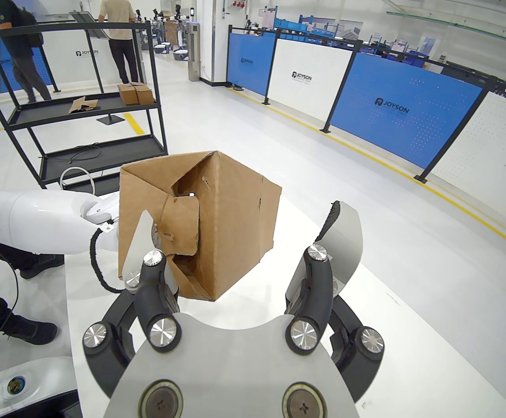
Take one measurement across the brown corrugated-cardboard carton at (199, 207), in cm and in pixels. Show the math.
Physical size: about 10.0 cm
Edge pixels: (197, 298), (201, 153)
Apparent size = sqrt((201 - 197)^2 + (298 - 153)^2) = 145 px
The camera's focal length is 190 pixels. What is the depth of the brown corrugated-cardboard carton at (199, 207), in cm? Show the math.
Distance = focal length * physical size / apparent size = 190 * 10.0 / 145 = 13.1 cm
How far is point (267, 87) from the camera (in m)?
3.319
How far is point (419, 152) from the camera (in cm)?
198.2
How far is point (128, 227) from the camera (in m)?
0.127
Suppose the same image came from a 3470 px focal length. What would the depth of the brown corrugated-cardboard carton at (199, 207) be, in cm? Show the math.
Distance = focal length * physical size / apparent size = 3470 * 10.0 / 145 = 239.3 cm
